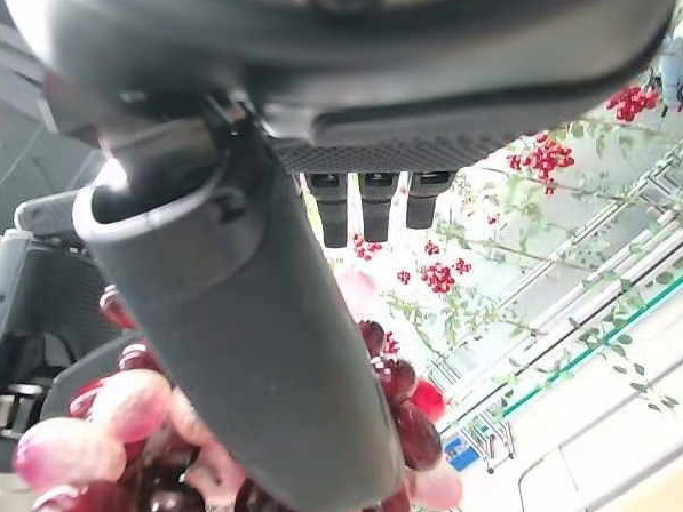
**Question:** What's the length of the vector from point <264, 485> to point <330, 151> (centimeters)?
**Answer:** 8.1 centimeters

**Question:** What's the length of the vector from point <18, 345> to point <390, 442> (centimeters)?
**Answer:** 18.0 centimeters

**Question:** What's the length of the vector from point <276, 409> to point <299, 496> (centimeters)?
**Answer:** 3.1 centimeters

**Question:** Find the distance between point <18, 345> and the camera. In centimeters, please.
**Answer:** 15.8 centimeters

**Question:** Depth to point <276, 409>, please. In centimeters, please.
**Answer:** 7.2 centimeters

